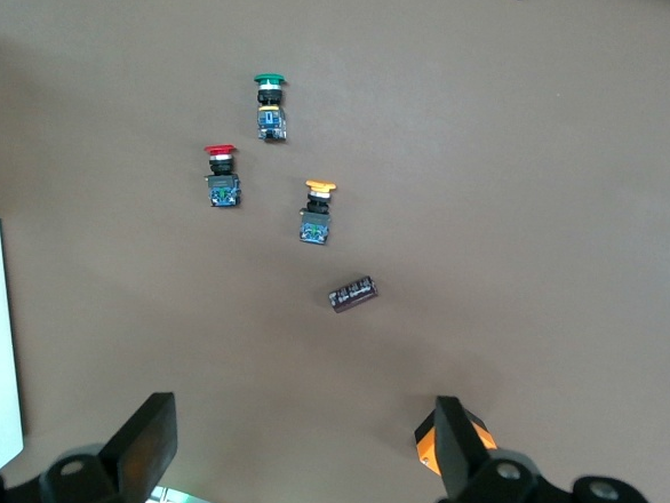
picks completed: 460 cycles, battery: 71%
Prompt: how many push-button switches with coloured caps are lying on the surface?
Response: There are three push-button switches.

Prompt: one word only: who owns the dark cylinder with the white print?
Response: Unknown

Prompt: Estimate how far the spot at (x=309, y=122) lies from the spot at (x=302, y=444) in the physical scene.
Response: 0.46 m.

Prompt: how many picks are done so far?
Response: 460 cycles

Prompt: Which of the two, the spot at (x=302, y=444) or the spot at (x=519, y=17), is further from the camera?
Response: The spot at (x=302, y=444).

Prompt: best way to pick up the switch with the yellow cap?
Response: Grip it gently by the sides of its body so the cap doesn't get pressed.

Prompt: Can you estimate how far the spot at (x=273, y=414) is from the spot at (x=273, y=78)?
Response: 0.47 m.

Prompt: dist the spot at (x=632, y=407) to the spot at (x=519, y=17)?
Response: 0.56 m.

